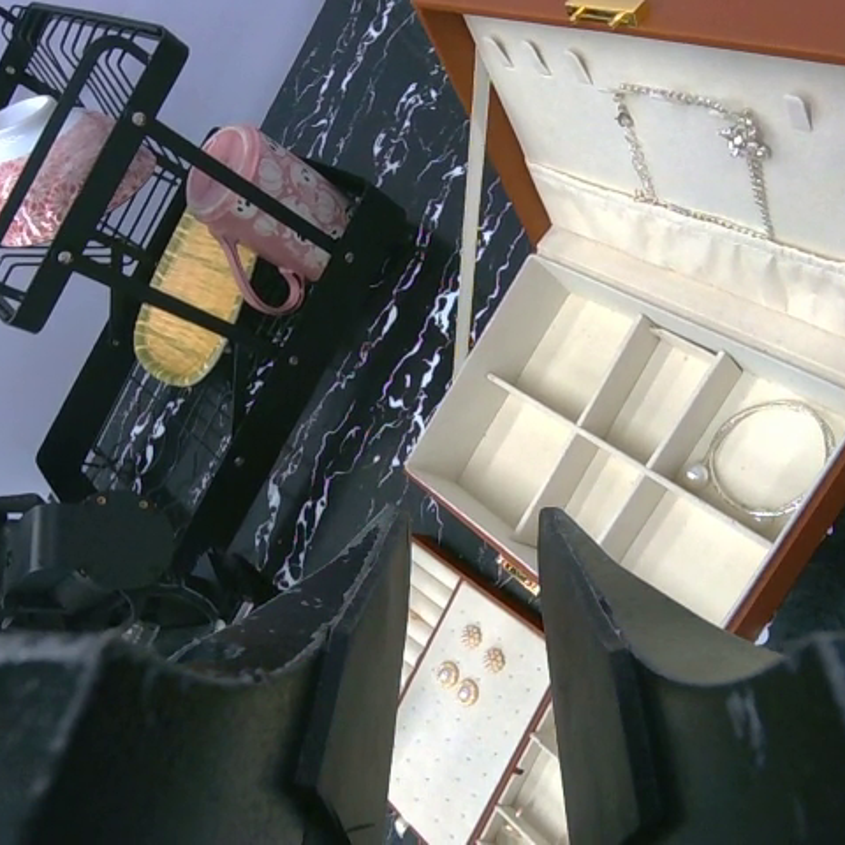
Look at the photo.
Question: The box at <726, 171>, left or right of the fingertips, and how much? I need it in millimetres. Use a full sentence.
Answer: Relative to the jaws, the side-to-side position of the box at <726, 171> is 108 millimetres right.

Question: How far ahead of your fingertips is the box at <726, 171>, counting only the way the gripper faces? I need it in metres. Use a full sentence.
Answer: Counting only the direction the gripper points, the box at <726, 171> is ahead of the jaw tips by 0.191 metres.

